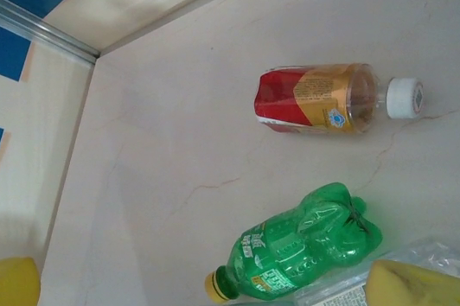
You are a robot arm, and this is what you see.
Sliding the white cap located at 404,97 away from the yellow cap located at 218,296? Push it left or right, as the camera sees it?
right
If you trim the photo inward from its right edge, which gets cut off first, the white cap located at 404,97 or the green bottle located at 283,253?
the white cap
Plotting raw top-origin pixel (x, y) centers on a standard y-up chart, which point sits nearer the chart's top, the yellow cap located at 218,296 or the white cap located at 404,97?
the yellow cap
